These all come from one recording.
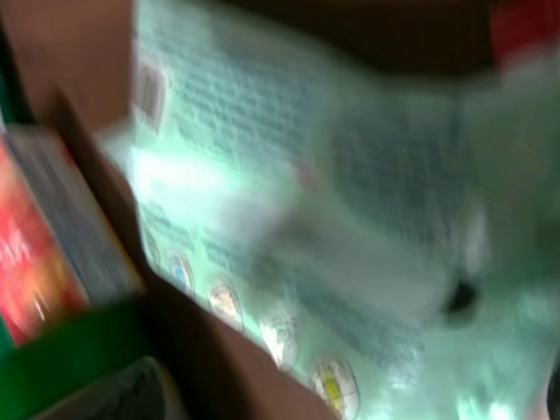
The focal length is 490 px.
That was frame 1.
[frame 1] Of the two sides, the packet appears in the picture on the left.
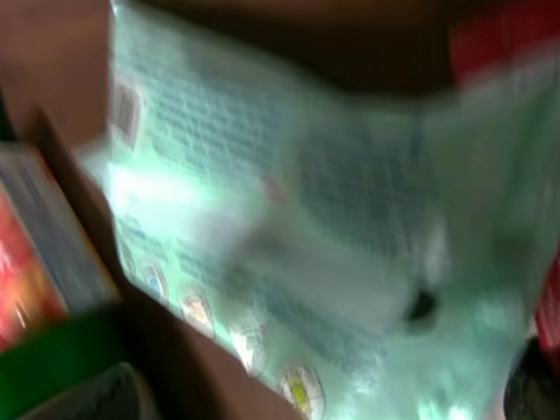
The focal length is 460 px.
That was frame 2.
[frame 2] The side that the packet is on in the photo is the left.
